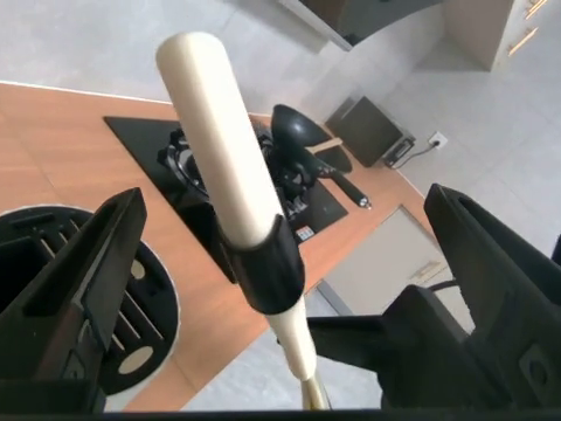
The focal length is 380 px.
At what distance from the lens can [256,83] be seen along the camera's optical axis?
1.181 m

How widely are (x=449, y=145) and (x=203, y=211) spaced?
1.597m

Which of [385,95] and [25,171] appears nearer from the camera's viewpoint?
[25,171]

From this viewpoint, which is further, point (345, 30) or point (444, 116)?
point (444, 116)

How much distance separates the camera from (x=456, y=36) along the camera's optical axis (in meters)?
1.772

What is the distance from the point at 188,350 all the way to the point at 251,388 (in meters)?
1.210

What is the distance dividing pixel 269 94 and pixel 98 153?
75.7cm

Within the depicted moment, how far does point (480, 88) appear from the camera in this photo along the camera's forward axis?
1.858 meters

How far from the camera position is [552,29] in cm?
170.7

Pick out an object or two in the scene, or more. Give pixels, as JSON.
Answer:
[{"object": "handle", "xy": [226, 152]}]

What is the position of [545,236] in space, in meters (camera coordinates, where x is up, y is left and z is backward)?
(-0.123, -1.223, -1.829)

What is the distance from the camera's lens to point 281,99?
1.375 meters

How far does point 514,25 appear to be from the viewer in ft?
4.526

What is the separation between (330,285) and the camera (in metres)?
2.093

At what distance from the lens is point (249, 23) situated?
0.958 m

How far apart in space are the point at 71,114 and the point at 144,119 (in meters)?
0.174

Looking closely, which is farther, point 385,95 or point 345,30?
point 385,95

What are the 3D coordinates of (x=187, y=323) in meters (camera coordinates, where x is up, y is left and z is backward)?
(-0.157, 0.130, -0.520)
